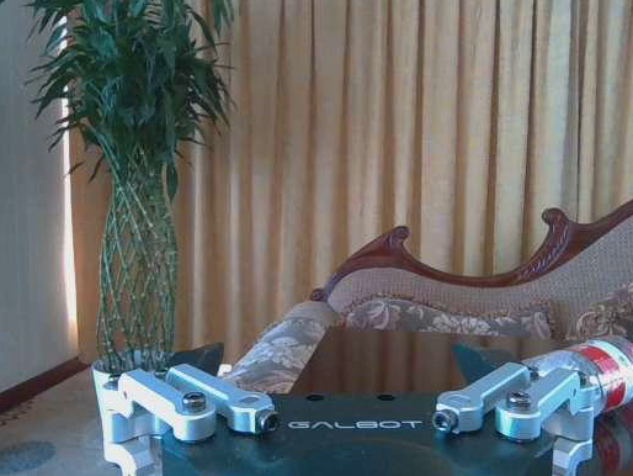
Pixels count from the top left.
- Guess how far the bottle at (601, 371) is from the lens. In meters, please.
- It's 0.419 m away.
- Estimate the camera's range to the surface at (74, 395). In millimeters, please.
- 2391 mm or so.
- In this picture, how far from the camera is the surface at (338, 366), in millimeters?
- 573 mm from the camera.
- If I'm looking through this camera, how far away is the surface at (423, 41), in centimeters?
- Approximately 231.6 cm.
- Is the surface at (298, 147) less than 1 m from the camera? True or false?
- False
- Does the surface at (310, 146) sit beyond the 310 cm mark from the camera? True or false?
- False
